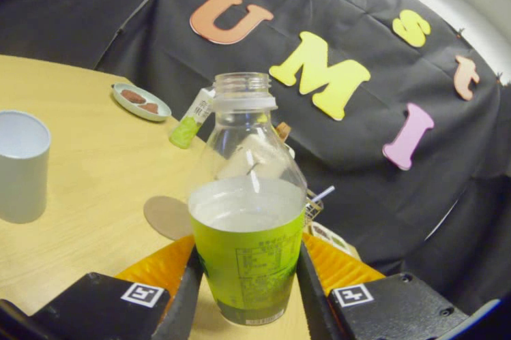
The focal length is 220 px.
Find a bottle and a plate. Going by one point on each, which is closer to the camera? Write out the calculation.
Bottle: pixel (247, 199), depth ≈ 9.5 cm
Plate: pixel (119, 86), depth ≈ 58.6 cm
Compare the depths: 9.5 < 58.6
Closer to the camera: bottle
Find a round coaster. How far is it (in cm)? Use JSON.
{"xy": [165, 210], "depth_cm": 31.4}
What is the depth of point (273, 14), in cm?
71.8
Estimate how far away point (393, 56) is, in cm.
68.4
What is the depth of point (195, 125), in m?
0.536
